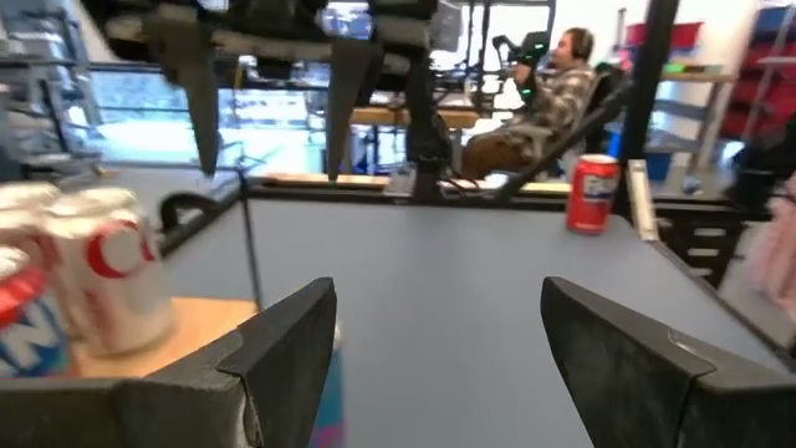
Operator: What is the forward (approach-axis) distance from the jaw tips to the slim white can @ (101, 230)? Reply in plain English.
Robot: Ignoring sideways offset, the slim white can @ (101, 230) is ahead of the fingertips along the gripper's pointing direction by 16.5 cm.
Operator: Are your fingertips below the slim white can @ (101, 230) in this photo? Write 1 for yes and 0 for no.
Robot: 1.
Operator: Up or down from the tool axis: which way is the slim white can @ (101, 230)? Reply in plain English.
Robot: In gripper coordinates, the vertical direction toward the slim white can @ (101, 230) is down.
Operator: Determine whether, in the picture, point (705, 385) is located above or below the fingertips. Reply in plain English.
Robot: In the picture, point (705, 385) is below the fingertips.
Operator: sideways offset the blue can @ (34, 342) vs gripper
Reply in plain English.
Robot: To line the gripper up with the blue can @ (34, 342), it needs to move 20.0 cm left.
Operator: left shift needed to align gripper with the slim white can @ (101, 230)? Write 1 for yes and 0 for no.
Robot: 1
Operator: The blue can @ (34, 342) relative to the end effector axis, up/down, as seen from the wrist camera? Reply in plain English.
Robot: In the gripper frame, the blue can @ (34, 342)'s up/down displacement from the approach line is 7.0 cm down.
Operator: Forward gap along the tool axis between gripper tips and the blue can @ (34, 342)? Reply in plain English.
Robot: In the gripper's forward direction, the gap from the tips to the blue can @ (34, 342) measures 7.6 cm.
